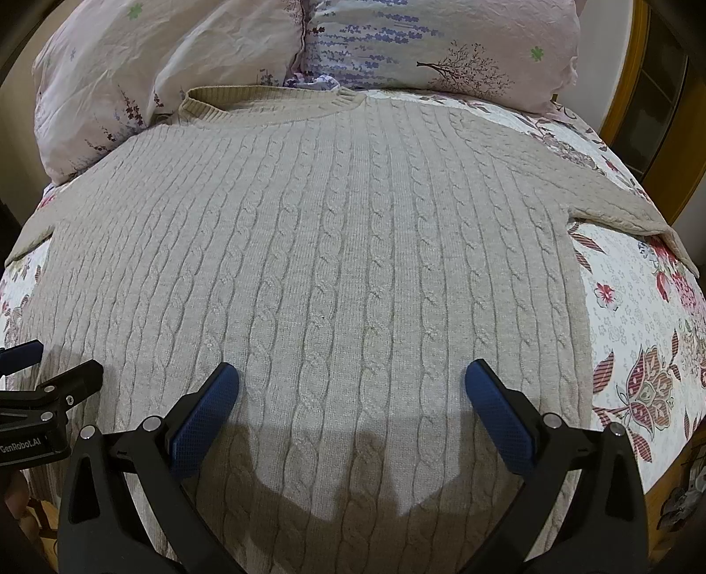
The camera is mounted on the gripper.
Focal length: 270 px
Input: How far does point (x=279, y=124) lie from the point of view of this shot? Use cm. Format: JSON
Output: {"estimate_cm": 19.8}
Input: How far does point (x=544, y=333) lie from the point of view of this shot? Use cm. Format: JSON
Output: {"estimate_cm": 11.0}
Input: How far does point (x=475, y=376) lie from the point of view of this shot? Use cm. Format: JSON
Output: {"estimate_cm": 9.5}
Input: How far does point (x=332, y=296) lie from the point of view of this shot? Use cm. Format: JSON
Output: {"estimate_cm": 11.9}
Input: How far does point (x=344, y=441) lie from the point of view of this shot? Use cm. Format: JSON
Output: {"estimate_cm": 9.0}
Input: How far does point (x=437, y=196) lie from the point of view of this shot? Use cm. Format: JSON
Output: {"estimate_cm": 15.2}
